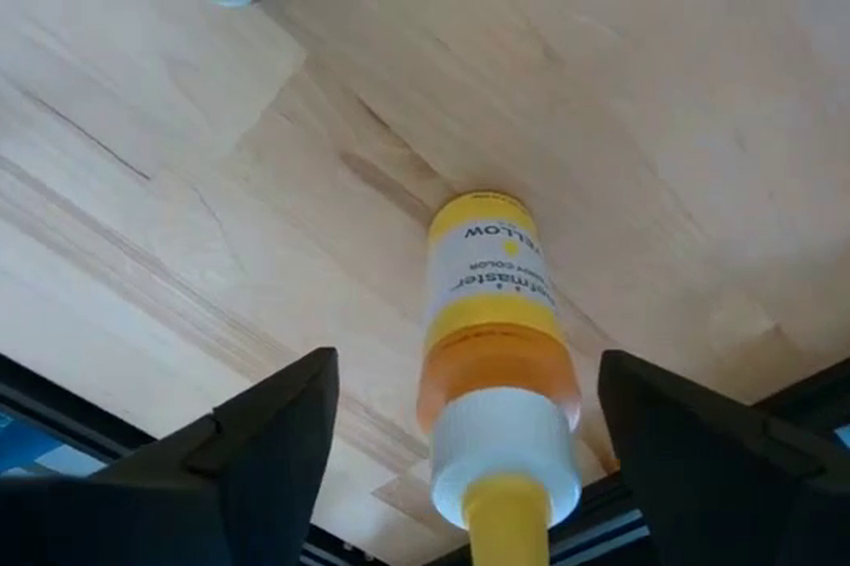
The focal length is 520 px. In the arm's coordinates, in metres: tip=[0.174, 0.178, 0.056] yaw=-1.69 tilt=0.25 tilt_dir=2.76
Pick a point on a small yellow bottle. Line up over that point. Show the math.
Small yellow bottle: pixel (488, 345)
Going straight down, the gripper lands at: (476, 372)
Error right in the image ≈ 0.002 m
Error up in the image ≈ 0.009 m
Image right, in the arm's axes = (cos(yaw), sin(yaw)) = (cos(-1.69), sin(-1.69)) = (-0.119, -0.993)
Image up, in the arm's axes = (-sin(yaw), cos(yaw)) = (0.993, -0.119)
Move = error right × image right + error up × image up = 0.002 × (-0.119, -0.993) + 0.009 × (0.993, -0.119) = (0.009, -0.003) m
Goal = tip + move = (0.174, 0.178) + (0.009, -0.003) = (0.183, 0.175) m
Length of the move = √(0.009² + (-0.003)²) = 0.009 m
Lined up before the move (within 0.02 m)? 0.009 < 0.02, so yes
